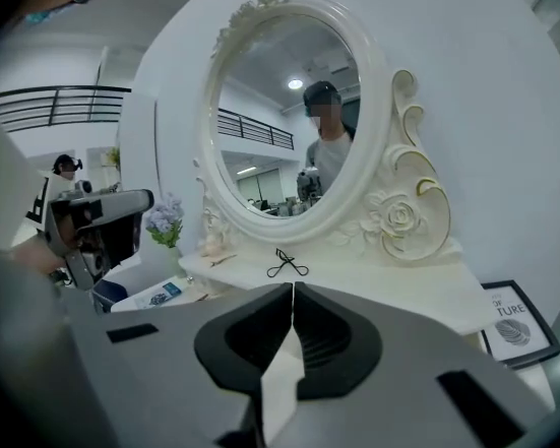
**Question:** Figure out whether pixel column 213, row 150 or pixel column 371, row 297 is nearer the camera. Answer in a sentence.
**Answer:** Of pixel column 371, row 297 and pixel column 213, row 150, the shallower in depth is pixel column 371, row 297.

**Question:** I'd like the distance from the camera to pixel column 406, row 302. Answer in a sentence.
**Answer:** Seen from the camera, pixel column 406, row 302 lies at a depth of 15.4 centimetres.

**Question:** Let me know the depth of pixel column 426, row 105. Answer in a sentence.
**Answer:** The estimated depth of pixel column 426, row 105 from the camera is 12.5 centimetres.

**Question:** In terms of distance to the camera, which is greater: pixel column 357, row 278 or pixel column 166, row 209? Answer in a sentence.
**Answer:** Comparing how far pixel column 357, row 278 and pixel column 166, row 209 are from the camera, the farther is pixel column 166, row 209.

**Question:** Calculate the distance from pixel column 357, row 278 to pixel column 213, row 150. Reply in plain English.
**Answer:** Straight-line distance, pixel column 357, row 278 to pixel column 213, row 150: 52.7 centimetres.

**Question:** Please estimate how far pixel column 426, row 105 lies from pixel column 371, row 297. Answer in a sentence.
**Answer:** The distance separating pixel column 426, row 105 and pixel column 371, row 297 is roughly 30.1 centimetres.

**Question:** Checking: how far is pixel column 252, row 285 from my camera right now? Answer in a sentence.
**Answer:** The depth of pixel column 252, row 285 is 29.2 centimetres.

